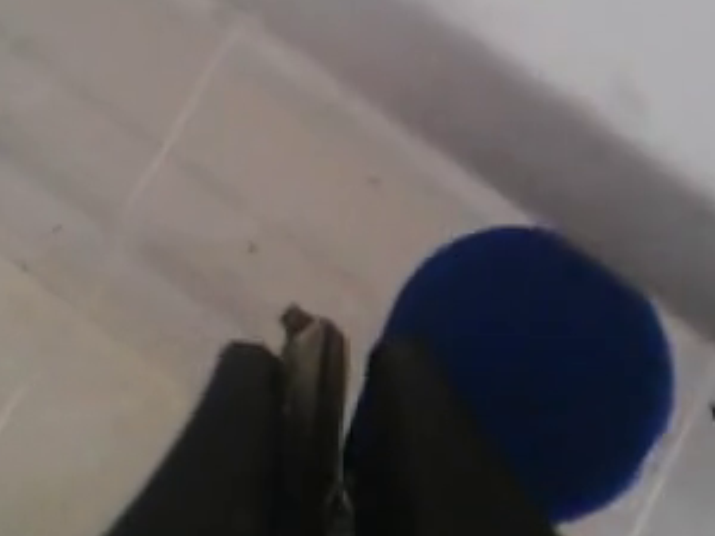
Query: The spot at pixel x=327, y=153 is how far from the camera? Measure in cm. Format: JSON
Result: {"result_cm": 29.8}
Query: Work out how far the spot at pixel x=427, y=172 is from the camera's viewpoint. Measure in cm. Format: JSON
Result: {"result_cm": 30.0}
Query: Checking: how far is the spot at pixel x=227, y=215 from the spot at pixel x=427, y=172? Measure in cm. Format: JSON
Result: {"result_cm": 5.2}
